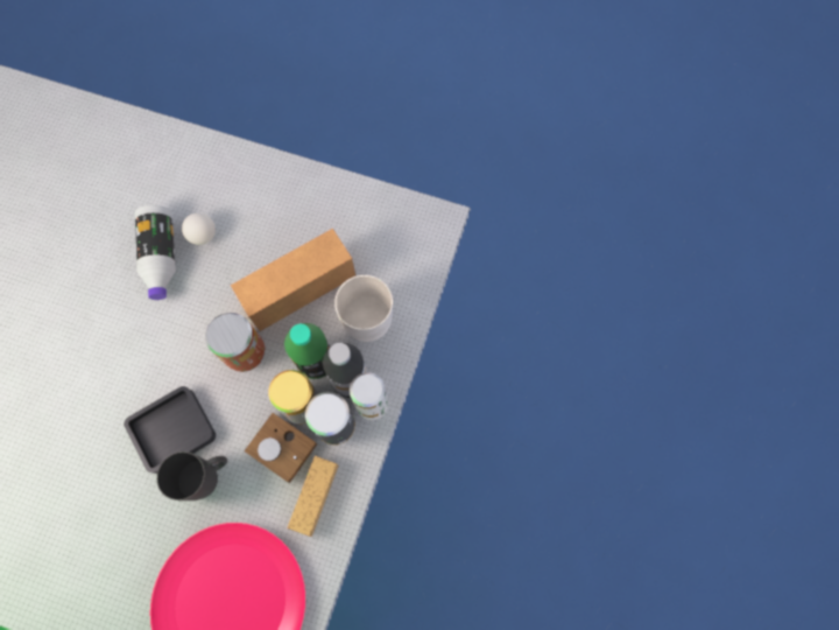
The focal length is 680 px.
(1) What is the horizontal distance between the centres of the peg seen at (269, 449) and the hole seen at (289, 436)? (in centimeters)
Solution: 3.6
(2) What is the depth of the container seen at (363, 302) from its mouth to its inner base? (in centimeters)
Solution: 8.4
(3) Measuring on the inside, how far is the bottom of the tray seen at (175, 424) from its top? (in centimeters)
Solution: 2.0
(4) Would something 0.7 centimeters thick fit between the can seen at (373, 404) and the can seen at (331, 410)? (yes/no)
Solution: Yes
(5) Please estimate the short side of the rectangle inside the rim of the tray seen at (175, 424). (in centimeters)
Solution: 9.0
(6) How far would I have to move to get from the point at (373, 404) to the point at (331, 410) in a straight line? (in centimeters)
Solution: 6.5
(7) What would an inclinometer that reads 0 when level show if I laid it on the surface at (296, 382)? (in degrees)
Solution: 0
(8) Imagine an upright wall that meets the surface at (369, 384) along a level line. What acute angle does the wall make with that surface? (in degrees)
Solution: 90
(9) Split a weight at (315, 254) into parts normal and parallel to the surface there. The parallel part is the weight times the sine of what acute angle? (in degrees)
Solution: 0
